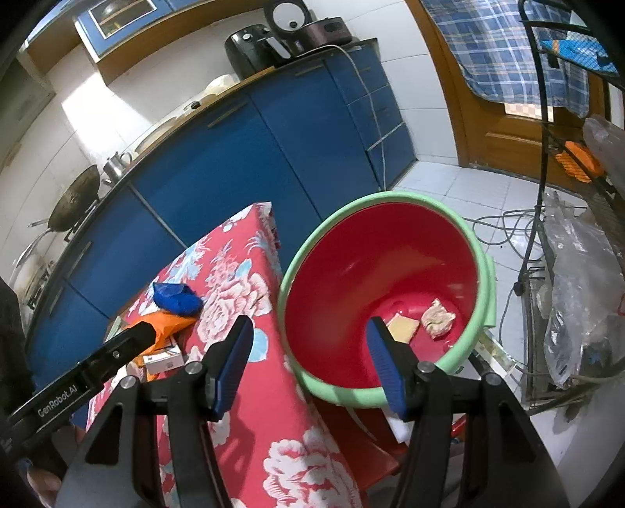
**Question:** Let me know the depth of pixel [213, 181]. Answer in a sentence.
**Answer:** I'd estimate 68.4 cm.

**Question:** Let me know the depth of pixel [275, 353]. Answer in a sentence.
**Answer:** I'd estimate 19.9 cm.

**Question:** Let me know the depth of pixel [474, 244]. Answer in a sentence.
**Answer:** I'd estimate 19.1 cm.

